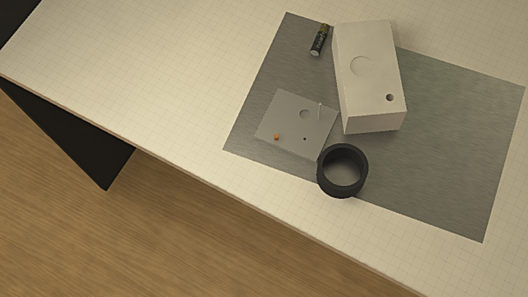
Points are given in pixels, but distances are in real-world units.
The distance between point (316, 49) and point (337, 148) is 24 centimeters.
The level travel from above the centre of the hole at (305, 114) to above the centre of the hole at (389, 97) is 16 centimeters.
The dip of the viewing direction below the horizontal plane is 66°.
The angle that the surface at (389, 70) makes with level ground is 0°.
